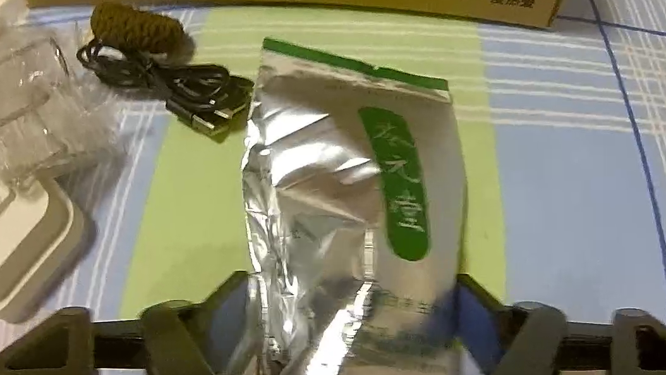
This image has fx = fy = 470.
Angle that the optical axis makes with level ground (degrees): 63
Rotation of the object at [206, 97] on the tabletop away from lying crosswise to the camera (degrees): 27
